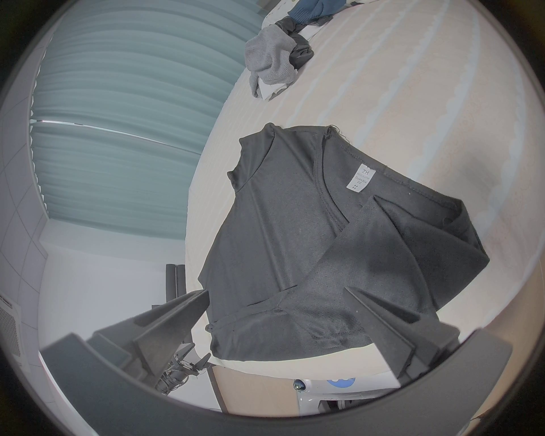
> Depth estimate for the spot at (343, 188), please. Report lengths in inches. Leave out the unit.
6.2
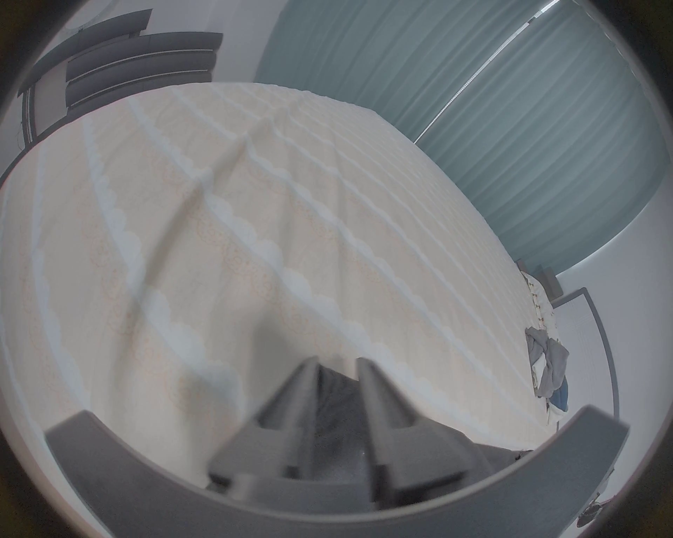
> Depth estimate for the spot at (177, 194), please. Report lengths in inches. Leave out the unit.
4.2
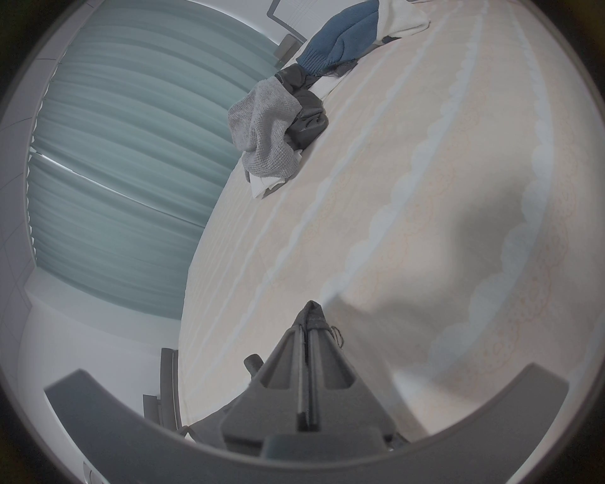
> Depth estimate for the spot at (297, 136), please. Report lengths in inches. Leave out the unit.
8.6
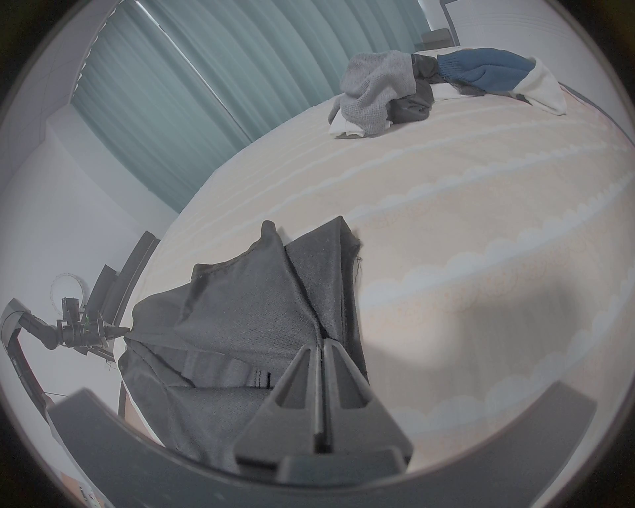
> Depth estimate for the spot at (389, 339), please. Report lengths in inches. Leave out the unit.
3.5
